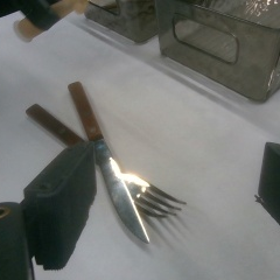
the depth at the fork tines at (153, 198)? 0.20 m
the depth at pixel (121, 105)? 0.27 m
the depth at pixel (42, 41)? 0.39 m
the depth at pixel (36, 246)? 0.07 m
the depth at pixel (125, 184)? 0.21 m
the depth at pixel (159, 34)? 0.30 m
